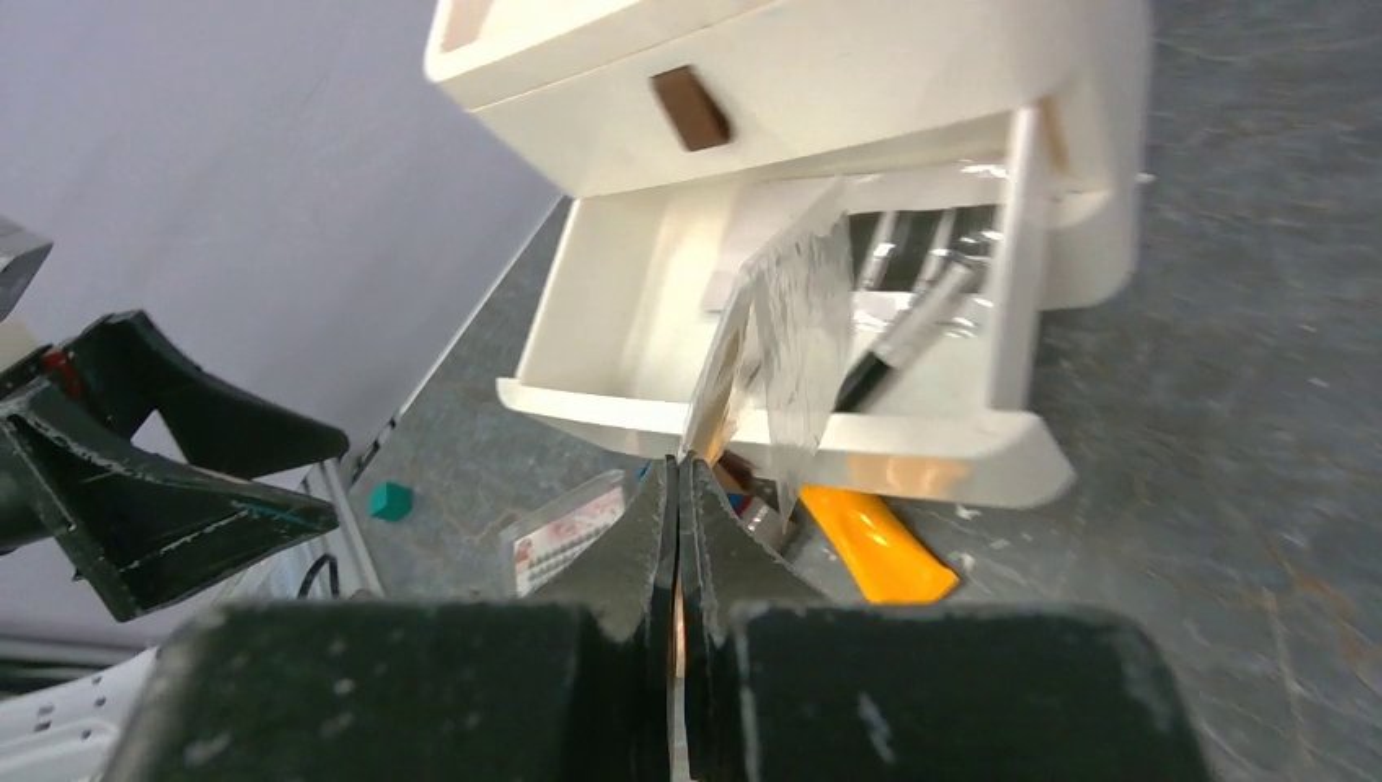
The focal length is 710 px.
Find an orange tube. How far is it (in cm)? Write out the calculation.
Position in the image: (900, 574)
Endpoints: (848, 568), (897, 518)
Apparent span = √((897 − 848)² + (568 − 518)²) = 70 px
Real span ≈ 3.6 cm
Distance = focal length × real span / apparent span = 710 × 3.6 / 70 = 36.5 cm
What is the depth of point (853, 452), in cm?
24.9
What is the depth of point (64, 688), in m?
0.45
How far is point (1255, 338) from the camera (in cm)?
31.5
